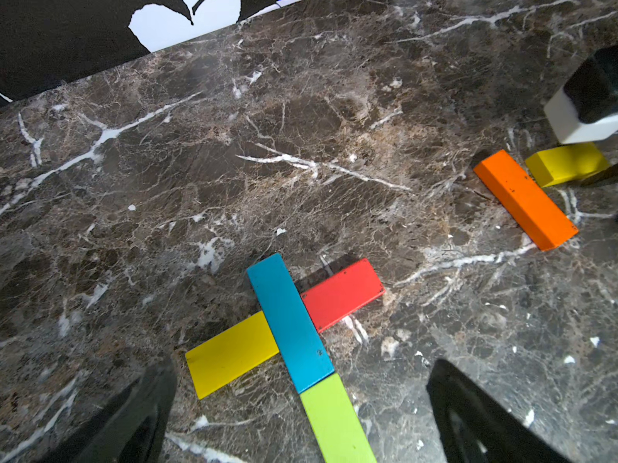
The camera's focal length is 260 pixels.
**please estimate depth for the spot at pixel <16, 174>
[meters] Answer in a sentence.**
The spot at pixel <16, 174> sits 0.23 m from the camera.

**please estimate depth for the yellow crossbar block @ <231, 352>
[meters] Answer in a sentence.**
The yellow crossbar block @ <231, 352> sits 0.18 m from the camera.

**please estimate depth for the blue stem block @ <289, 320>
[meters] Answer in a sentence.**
The blue stem block @ <289, 320> sits 0.19 m from the camera.

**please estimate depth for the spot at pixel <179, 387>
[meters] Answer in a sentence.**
The spot at pixel <179, 387> sits 0.19 m from the camera.

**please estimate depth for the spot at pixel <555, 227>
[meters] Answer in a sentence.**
The spot at pixel <555, 227> sits 0.23 m from the camera.

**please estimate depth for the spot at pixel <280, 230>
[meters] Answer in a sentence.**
The spot at pixel <280, 230> sits 0.23 m from the camera.

